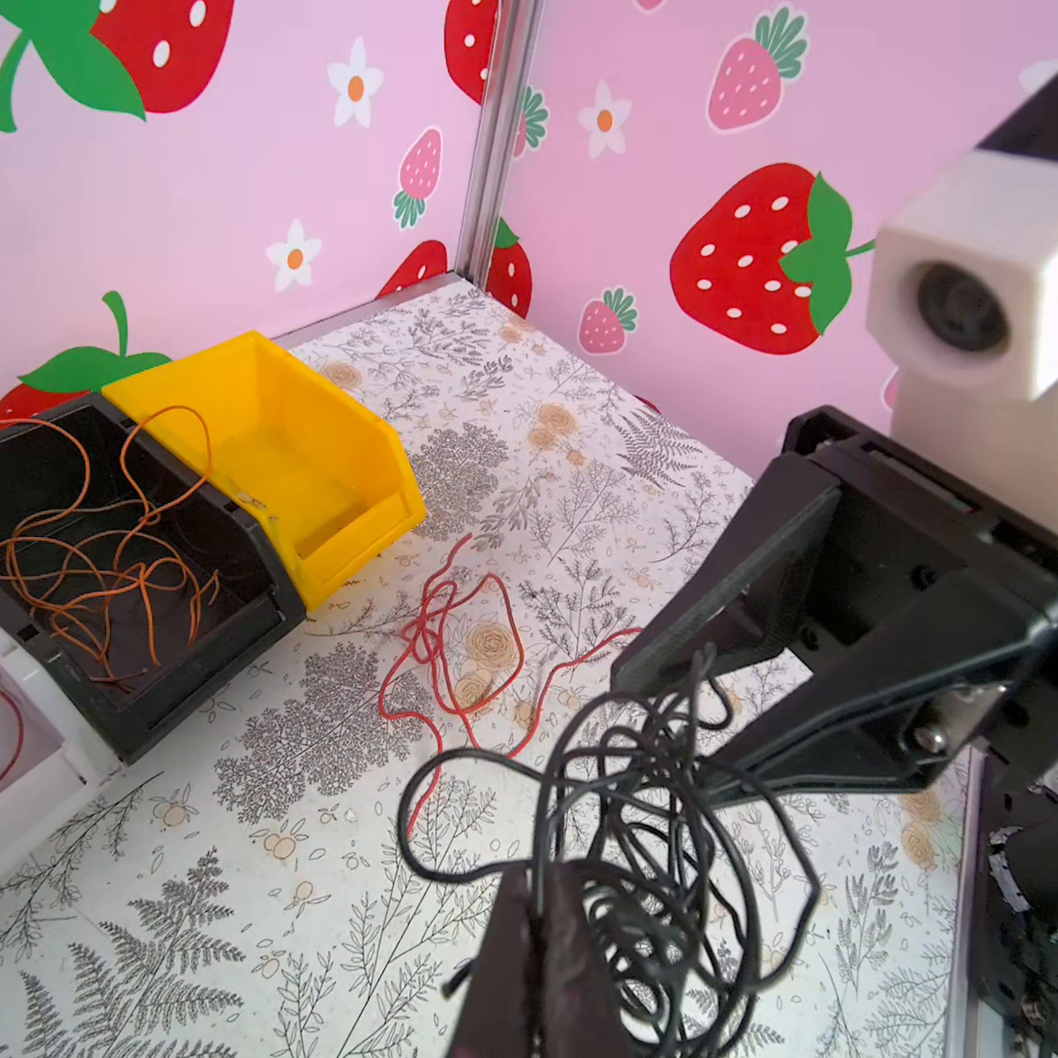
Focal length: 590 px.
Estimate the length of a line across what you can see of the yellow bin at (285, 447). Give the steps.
Physical size ≈ 18.7 cm
Edges: (194, 354), (381, 552)
Size in pixels = √((381 - 194)² + (552 - 354)²) = 272 px
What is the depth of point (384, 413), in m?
0.559
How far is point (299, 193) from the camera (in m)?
0.541
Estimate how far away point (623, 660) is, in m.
0.156
